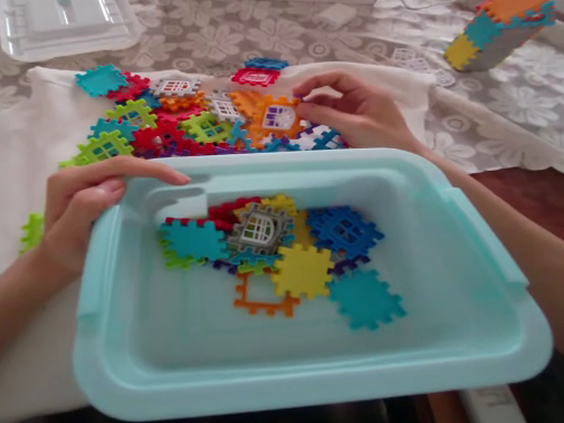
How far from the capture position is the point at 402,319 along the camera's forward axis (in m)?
0.333

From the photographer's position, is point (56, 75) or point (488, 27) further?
point (488, 27)

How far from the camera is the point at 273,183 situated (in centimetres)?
29.0

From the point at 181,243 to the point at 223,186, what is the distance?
7.8cm

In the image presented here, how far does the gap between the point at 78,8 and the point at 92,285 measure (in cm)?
53.5

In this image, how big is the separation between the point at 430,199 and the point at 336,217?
97mm

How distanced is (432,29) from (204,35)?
0.363 metres

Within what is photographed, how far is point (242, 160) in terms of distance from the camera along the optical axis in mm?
260

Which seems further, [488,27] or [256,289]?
[488,27]

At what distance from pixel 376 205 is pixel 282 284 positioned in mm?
122

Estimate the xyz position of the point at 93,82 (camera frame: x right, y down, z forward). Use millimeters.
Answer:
(-218, -193, 353)

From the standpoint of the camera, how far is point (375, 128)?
0.299 metres

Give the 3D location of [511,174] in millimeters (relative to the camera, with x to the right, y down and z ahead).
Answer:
(260, -61, 443)

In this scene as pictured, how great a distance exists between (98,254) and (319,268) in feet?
0.605

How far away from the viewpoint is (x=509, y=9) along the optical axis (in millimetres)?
384

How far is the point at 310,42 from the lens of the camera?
46.4cm

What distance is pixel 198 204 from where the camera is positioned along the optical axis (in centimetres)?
30.9

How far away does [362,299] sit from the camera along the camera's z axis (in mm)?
341

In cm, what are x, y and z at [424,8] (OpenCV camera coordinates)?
(24.4, -44.7, 53.9)

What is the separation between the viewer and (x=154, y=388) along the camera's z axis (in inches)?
7.42
